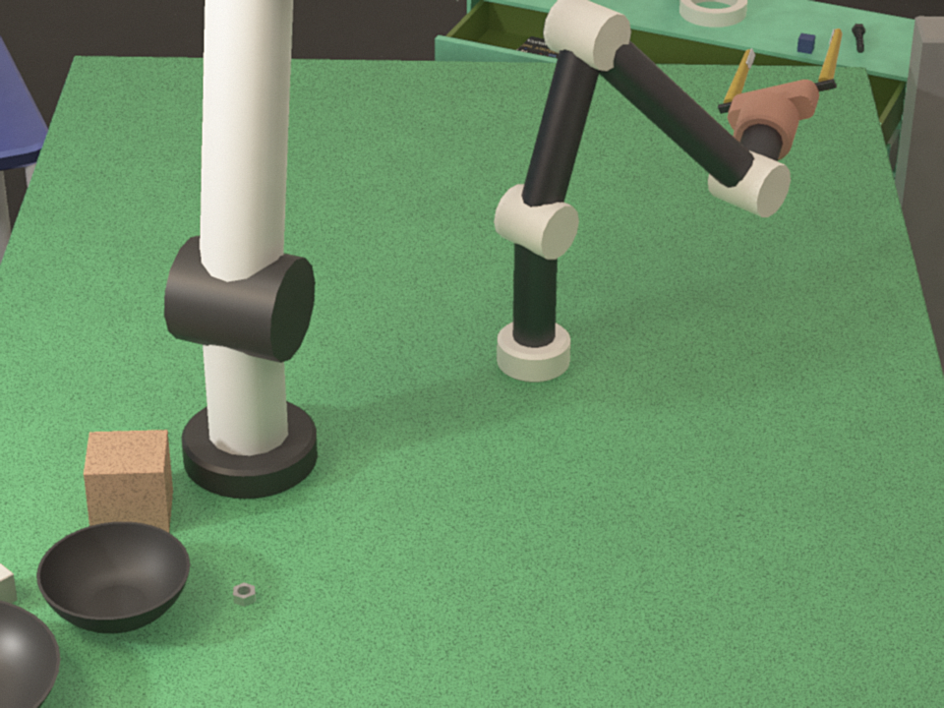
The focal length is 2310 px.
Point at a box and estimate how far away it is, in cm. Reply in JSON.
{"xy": [129, 477], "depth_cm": 214.8}
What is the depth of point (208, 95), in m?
2.070
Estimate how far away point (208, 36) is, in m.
2.049
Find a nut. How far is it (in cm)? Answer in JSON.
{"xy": [244, 594], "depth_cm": 211.7}
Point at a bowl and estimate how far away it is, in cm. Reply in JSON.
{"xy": [113, 575], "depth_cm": 212.8}
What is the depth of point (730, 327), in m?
2.480
